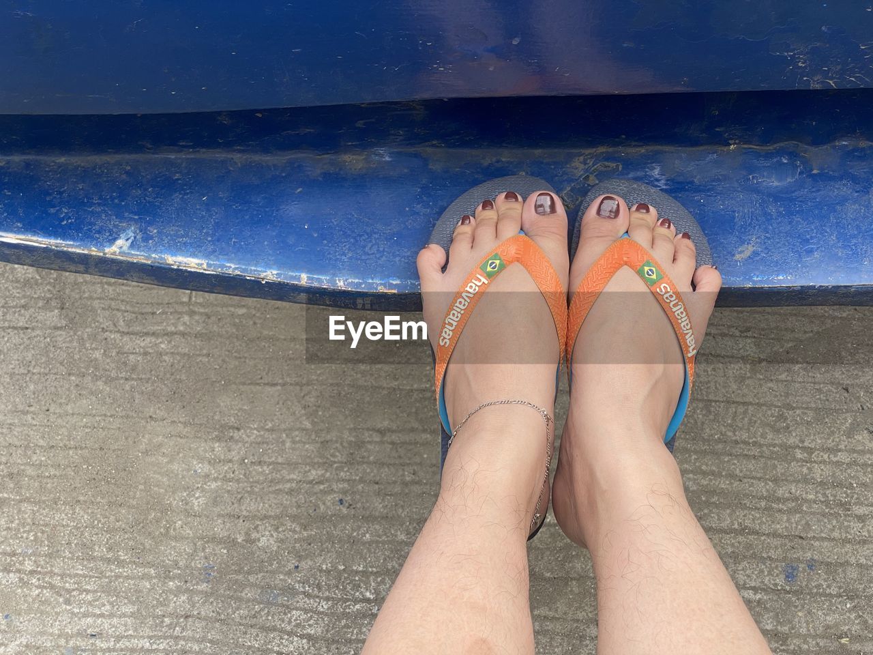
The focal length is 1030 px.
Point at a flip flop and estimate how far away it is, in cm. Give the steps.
Position in the image: (483, 278)
Endpoints: (507, 178), (527, 537)
Span in pixels = sqrt((527 - 507)^2 + (537 - 178)^2) = 360 px
True span ≈ 24.5 cm
Depth = focal length * true span / span in pixels = 1030 * 24.5 / 360 = 70.1 cm
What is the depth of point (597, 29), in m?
0.530
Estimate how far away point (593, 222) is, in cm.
69.4
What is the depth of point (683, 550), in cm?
58.0
